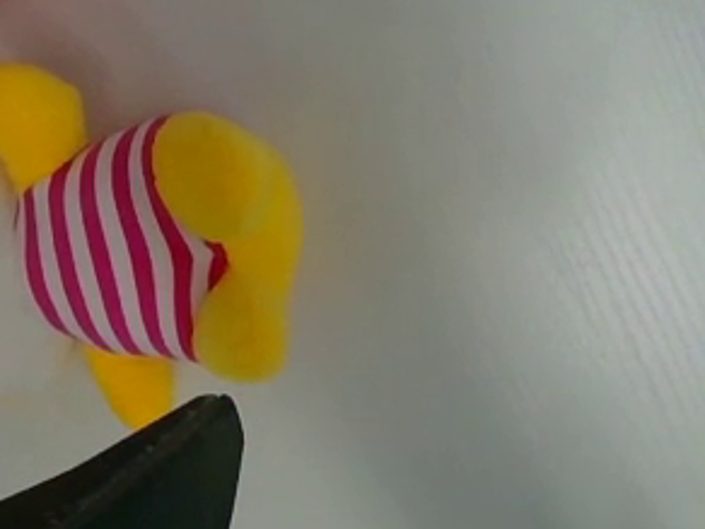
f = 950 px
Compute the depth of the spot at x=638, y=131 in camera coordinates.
roughly 13.7 inches

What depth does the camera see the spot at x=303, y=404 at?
roughly 15.5 inches

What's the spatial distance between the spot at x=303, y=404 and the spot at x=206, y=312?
roughly 3.4 inches

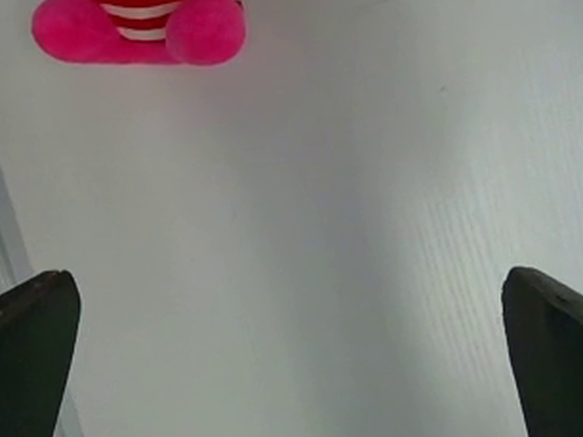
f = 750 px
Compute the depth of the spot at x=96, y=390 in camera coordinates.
roughly 18.5 inches

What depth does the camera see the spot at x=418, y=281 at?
roughly 16.9 inches

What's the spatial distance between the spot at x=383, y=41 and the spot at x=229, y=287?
roughly 6.6 inches

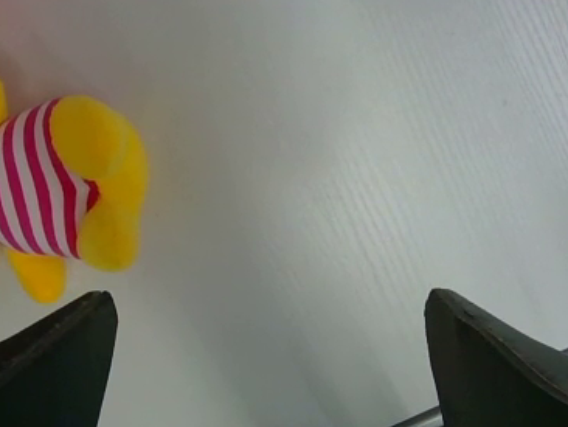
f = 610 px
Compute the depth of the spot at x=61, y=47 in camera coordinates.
roughly 13.6 inches

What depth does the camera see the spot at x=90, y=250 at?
roughly 12.2 inches

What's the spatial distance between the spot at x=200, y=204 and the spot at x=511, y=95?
roughly 7.6 inches

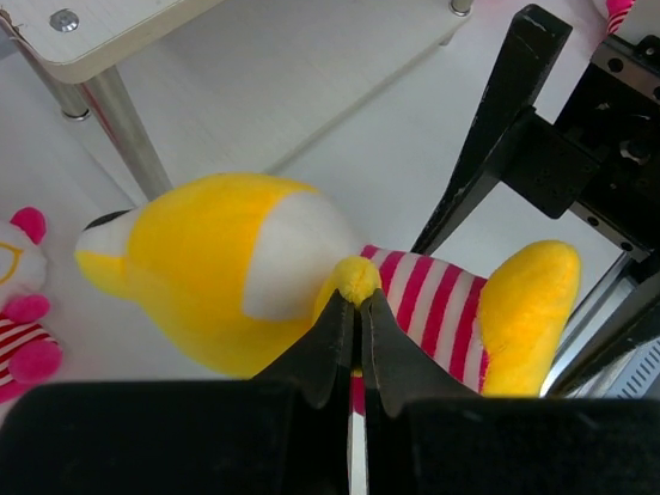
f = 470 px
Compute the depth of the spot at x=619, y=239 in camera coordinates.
roughly 8.8 inches

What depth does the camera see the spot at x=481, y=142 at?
roughly 7.9 inches

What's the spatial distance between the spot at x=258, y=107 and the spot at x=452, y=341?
roughly 17.5 inches

